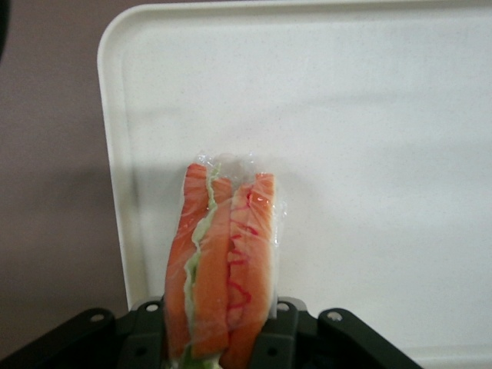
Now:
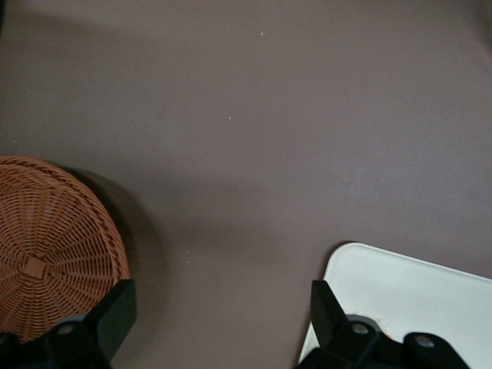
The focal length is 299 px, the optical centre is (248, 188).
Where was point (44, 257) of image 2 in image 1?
out of view
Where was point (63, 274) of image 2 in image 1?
out of view
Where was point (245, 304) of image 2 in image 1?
[0, 213]
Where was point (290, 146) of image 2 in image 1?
out of view
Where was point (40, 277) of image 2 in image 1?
out of view
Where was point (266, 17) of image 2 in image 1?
out of view
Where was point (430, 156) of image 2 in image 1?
out of view
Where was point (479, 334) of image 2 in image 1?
[413, 121]
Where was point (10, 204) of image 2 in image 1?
out of view
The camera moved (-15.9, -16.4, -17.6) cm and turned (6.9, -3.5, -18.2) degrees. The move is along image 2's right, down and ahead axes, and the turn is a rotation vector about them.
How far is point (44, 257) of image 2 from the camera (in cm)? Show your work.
In image 1: out of view, so can't triangulate
Depth by eye ≈ 39.1 cm
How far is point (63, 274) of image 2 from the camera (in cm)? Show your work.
In image 1: out of view, so can't triangulate
Depth by eye ≈ 39.4 cm
